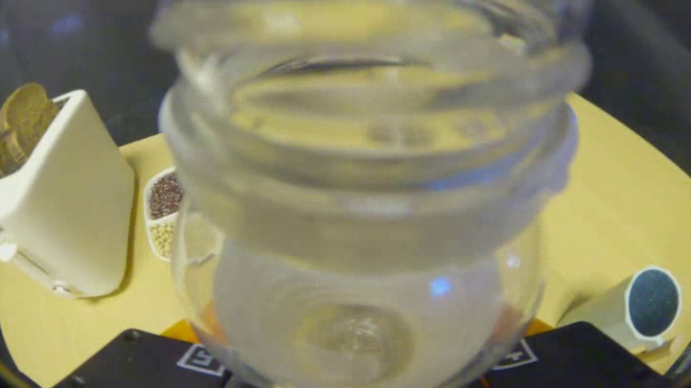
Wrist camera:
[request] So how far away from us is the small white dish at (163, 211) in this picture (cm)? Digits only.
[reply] 28.9
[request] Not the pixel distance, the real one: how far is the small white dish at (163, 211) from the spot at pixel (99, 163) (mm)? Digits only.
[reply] 90
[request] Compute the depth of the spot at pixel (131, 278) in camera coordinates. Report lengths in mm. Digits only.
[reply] 253
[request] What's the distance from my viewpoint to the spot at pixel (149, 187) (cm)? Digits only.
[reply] 31.4
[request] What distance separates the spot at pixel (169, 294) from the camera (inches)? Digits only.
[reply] 9.7
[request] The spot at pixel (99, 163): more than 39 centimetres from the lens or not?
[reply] no
